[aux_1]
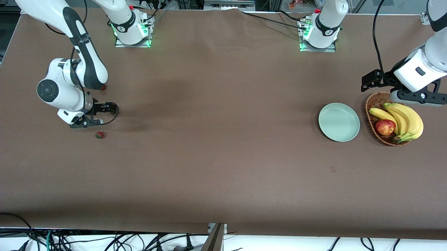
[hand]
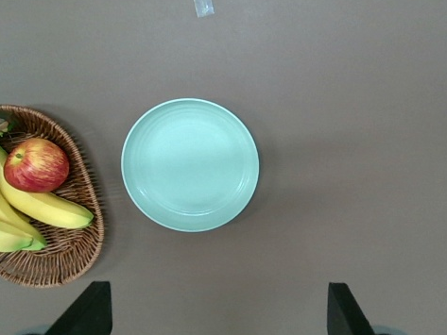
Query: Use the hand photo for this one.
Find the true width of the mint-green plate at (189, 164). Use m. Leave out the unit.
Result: 0.20
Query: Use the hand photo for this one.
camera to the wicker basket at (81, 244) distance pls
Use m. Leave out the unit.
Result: 0.56
